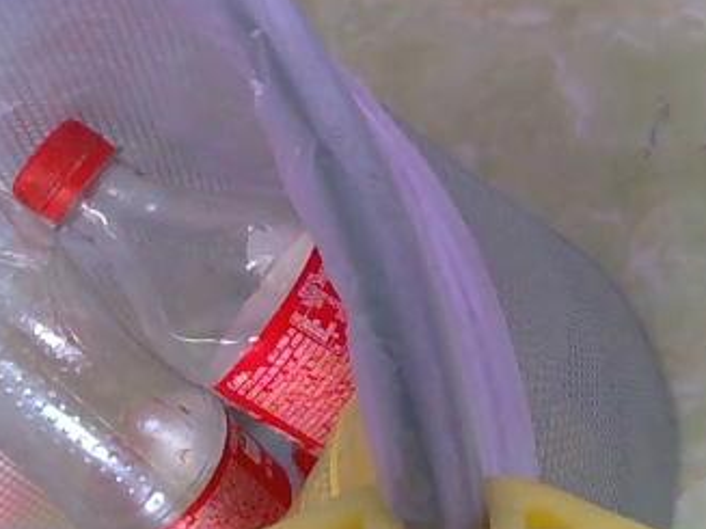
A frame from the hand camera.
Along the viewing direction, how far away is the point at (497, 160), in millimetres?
Roughly 380 mm.
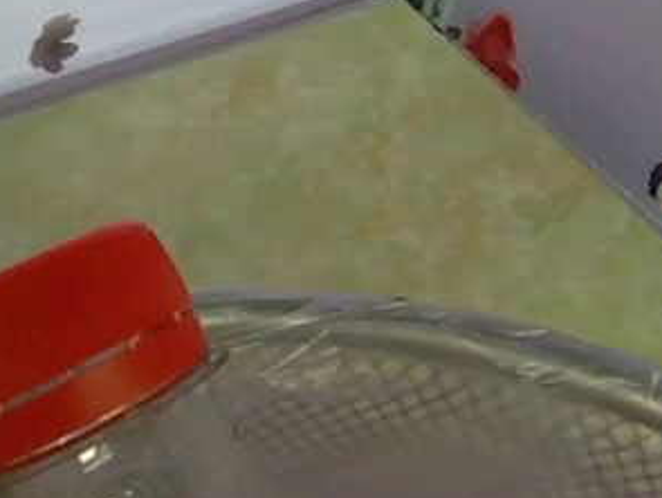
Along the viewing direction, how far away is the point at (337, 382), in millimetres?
Roughly 125 mm.
